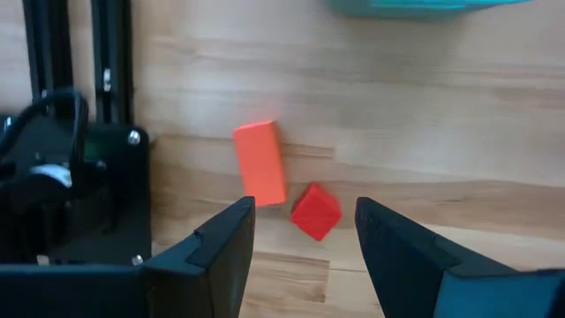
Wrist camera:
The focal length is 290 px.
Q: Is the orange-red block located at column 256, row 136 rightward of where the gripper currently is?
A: No
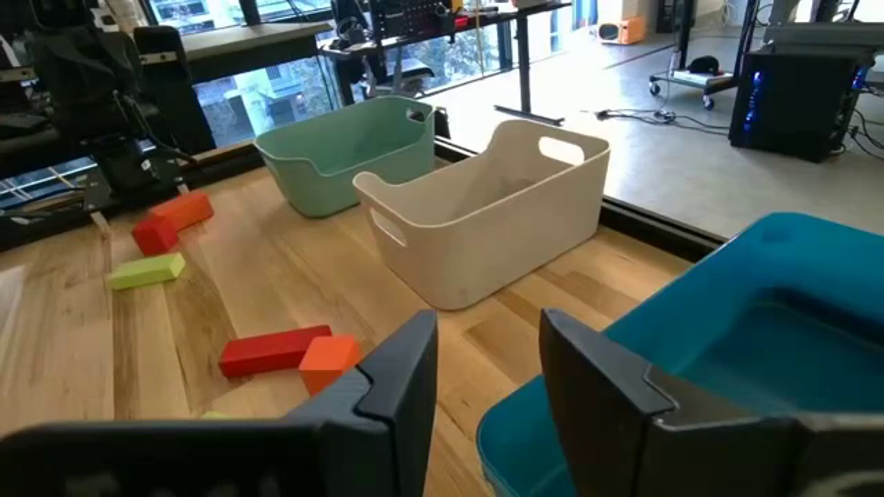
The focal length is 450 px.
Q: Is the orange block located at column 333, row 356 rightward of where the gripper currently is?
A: No
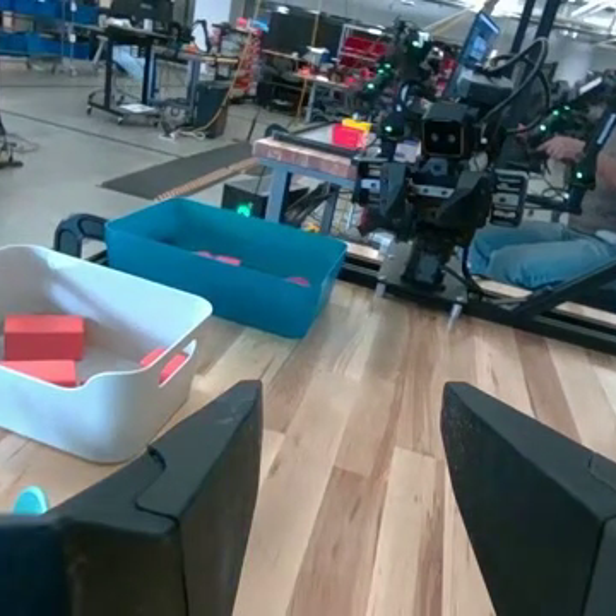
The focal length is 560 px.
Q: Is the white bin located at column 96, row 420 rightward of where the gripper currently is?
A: No
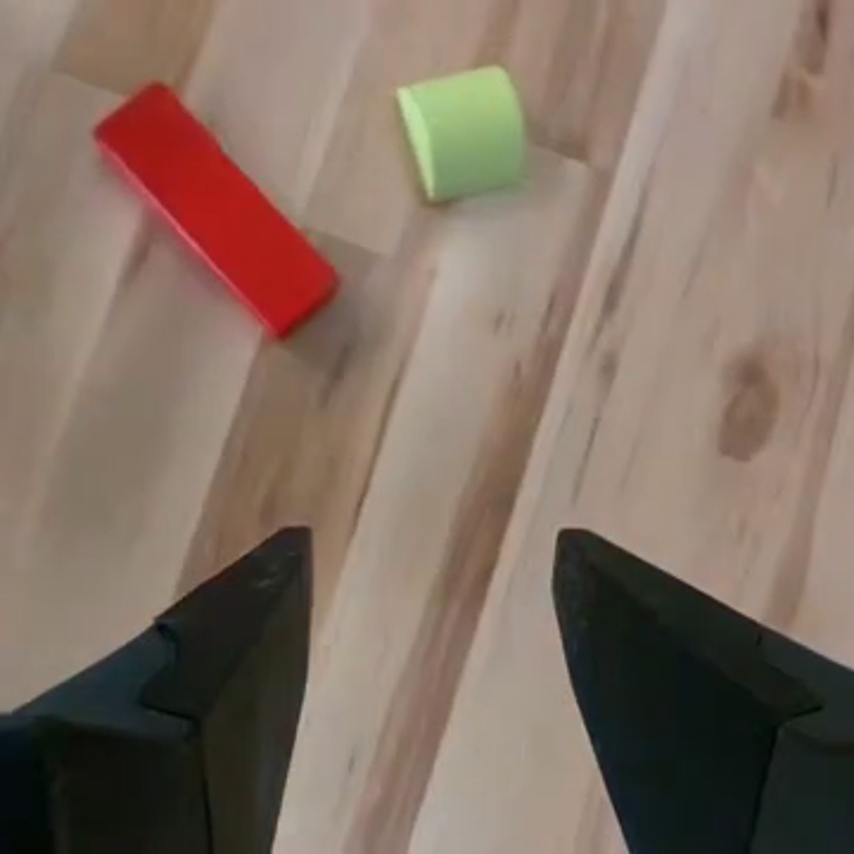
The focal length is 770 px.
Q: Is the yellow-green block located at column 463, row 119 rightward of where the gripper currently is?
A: Yes
